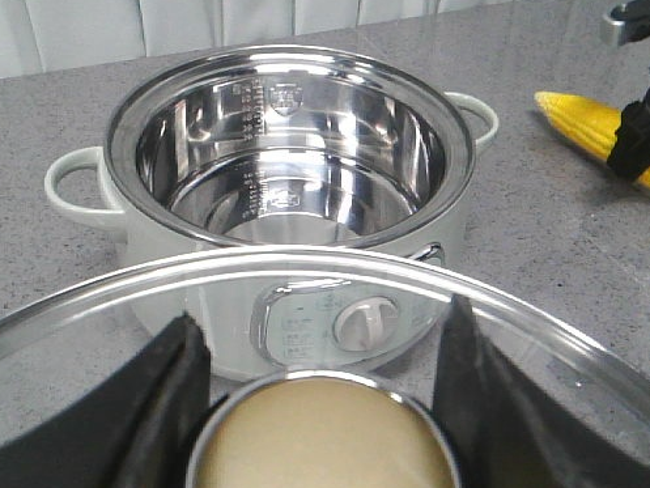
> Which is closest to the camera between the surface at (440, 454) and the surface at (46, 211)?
surface at (440, 454)
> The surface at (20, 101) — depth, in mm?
678
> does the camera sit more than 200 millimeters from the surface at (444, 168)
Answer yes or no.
Yes
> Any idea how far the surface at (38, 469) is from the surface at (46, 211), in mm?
526
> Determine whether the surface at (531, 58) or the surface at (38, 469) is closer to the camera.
surface at (38, 469)
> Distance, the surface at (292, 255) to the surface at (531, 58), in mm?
701
